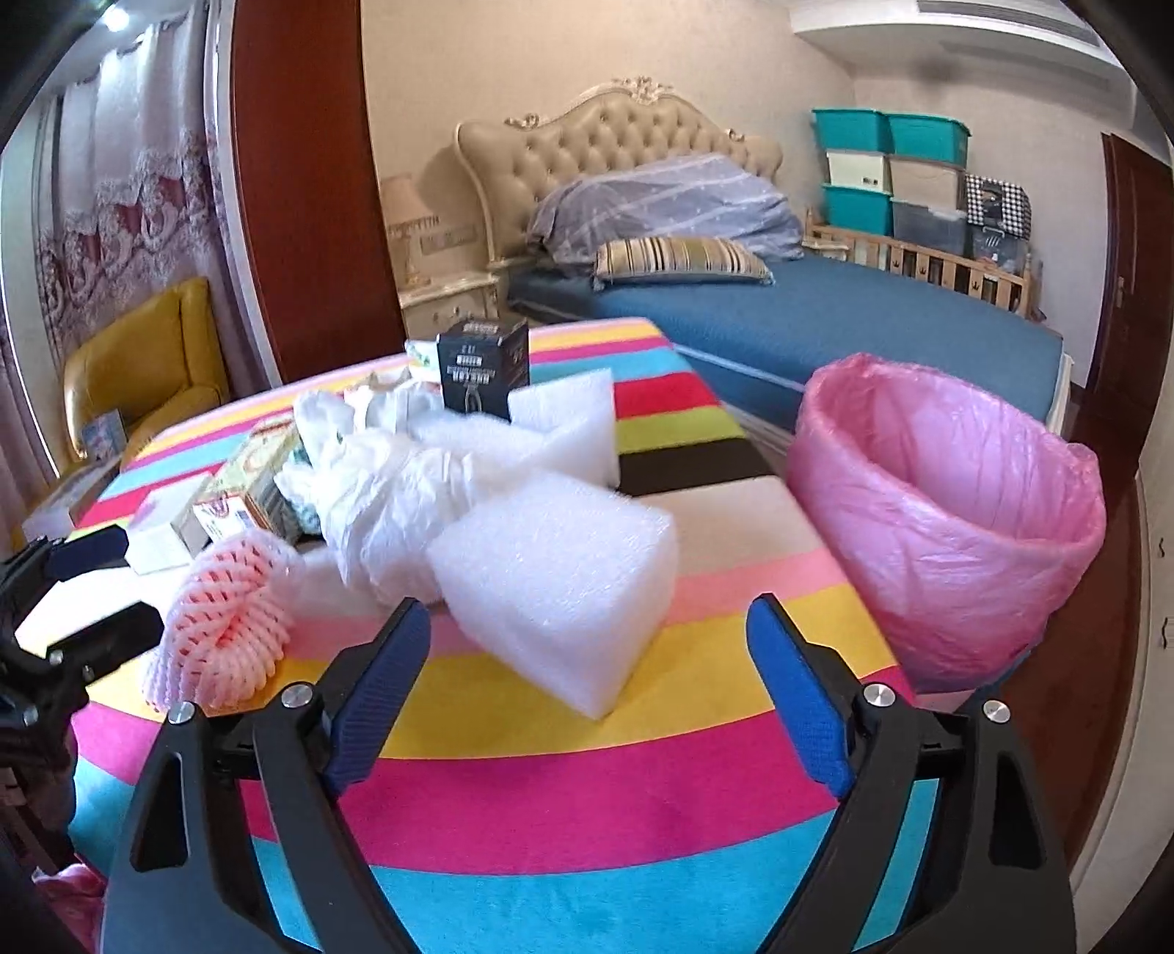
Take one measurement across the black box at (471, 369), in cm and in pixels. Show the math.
Real size ≈ 5.1 cm
Edge pixels: (438, 370), (529, 368)
Size in pixels = sqrt((529 - 438)^2 + (370 - 368)^2) = 91 px
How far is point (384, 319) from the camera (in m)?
0.777
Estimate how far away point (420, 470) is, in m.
0.164
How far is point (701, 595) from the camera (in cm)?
18.3
